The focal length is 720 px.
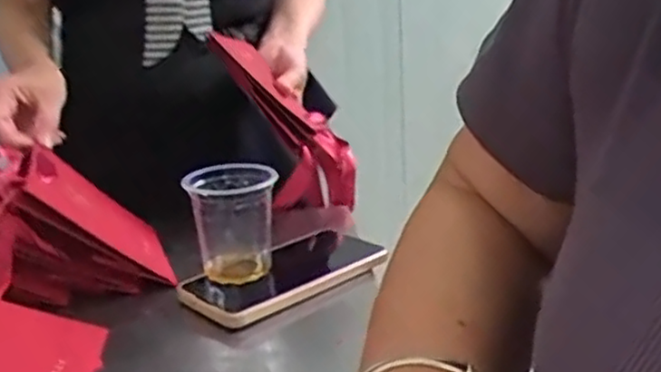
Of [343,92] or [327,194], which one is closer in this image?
[327,194]

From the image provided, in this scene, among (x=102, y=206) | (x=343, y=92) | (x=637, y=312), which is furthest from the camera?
(x=343, y=92)

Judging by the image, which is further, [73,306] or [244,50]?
[244,50]

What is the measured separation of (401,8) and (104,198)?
1476 millimetres

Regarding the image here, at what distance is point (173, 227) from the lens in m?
0.875

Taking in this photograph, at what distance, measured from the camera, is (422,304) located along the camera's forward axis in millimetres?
278

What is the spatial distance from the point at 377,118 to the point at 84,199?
1388mm

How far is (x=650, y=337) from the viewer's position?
0.227 m

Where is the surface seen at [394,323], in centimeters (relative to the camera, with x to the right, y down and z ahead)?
(2.5, 5.4, 28.1)

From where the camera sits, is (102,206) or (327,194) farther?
(327,194)

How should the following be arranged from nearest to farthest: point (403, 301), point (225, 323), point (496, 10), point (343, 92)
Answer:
point (403, 301), point (225, 323), point (343, 92), point (496, 10)

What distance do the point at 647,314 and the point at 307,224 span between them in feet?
1.696

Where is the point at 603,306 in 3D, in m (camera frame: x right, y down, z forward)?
(0.087, 0.038, 0.232)

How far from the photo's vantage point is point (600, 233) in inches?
9.30

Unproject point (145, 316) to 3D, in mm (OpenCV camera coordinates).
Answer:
(-136, 96, 522)

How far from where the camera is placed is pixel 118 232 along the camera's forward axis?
0.620 m

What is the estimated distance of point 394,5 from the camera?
1945 millimetres

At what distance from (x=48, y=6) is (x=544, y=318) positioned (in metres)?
0.905

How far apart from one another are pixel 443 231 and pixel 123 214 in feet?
1.305

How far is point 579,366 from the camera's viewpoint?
22.9 cm

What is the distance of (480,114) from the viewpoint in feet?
0.991

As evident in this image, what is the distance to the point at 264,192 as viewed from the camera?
1.744 ft

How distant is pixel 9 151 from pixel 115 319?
0.183 m
